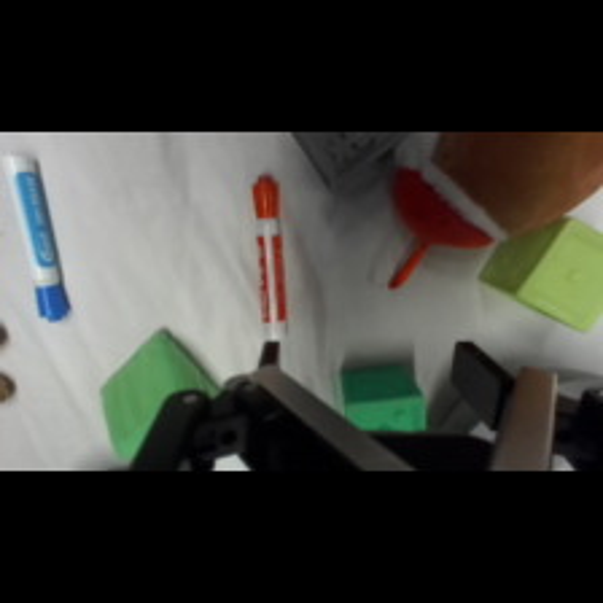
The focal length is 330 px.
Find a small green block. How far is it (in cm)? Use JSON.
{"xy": [380, 391], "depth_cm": 23.4}
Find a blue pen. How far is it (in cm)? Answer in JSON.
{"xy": [33, 238], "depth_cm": 24.2}
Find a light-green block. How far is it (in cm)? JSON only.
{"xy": [555, 273], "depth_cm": 18.7}
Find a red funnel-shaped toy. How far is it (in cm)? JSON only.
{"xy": [429, 219], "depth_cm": 20.6}
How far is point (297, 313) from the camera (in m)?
0.261
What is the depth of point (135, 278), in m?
0.258
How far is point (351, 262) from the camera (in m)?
0.250
